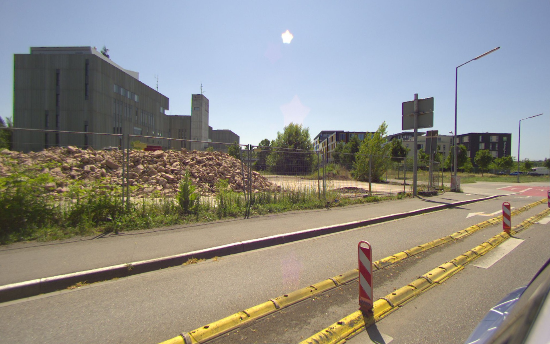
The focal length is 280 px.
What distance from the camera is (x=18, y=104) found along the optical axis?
201 feet

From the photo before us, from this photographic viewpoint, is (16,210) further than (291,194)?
No

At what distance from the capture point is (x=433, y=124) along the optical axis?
14.3 metres

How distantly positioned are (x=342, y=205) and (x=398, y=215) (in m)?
2.19

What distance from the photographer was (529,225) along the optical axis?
7.56 metres

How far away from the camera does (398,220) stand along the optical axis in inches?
342

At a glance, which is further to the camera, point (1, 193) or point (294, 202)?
point (294, 202)

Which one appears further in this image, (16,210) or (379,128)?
(379,128)

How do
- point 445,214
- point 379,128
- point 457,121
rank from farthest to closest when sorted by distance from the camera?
point 379,128 → point 457,121 → point 445,214

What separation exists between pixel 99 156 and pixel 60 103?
190 ft

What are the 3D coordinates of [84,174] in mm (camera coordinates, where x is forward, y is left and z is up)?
(13181, 8649, -238)

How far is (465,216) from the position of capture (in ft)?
31.6

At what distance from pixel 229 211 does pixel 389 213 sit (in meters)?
5.23

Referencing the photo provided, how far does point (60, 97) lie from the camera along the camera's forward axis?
60561 mm

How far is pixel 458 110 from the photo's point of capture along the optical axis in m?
19.3

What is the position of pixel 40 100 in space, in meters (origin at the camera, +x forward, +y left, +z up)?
(60.87, 49.43, 14.14)

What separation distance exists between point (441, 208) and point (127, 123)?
7704 cm

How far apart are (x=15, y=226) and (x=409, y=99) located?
16219 millimetres

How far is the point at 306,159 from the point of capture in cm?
4708

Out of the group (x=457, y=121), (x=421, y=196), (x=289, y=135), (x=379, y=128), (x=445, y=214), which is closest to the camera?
(x=445, y=214)

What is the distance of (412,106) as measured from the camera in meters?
15.1

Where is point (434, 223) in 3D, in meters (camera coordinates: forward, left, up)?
(8.24, -4.74, -1.52)

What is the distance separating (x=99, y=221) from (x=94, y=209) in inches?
10.1
